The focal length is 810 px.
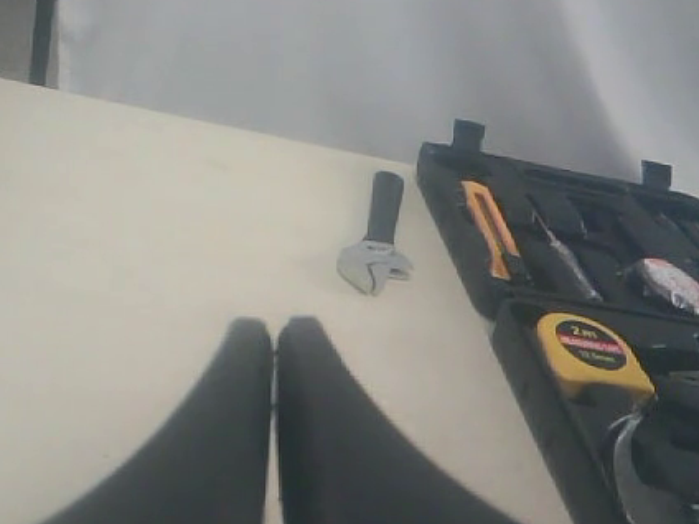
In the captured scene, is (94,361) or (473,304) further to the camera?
(473,304)

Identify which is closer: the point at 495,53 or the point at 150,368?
the point at 150,368

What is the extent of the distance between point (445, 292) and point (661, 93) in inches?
12.77

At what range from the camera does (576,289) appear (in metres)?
0.506

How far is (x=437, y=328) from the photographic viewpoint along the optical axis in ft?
1.536

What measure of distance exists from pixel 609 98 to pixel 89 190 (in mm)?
437

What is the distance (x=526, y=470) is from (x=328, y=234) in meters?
0.192

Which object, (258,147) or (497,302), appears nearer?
(497,302)

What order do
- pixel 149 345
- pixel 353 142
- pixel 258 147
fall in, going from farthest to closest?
pixel 353 142, pixel 258 147, pixel 149 345

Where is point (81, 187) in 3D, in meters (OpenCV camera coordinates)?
(-0.163, -0.045, 0.480)

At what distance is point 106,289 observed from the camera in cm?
41.0

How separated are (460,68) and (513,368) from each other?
1.094 ft

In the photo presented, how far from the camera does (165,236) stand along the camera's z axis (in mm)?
462

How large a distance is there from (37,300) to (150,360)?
0.217 feet

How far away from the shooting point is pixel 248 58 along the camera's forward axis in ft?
2.264

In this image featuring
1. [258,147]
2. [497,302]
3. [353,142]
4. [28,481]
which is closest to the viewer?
[28,481]

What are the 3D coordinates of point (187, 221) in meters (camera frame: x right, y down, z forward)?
(-0.098, -0.024, 0.482)

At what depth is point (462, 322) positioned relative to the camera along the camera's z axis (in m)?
0.482

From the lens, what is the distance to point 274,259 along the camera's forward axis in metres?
0.477

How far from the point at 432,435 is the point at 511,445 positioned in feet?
0.128

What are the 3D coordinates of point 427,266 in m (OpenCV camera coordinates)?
(0.049, 0.002, 0.522)

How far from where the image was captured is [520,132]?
71.5 centimetres

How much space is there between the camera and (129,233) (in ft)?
1.492
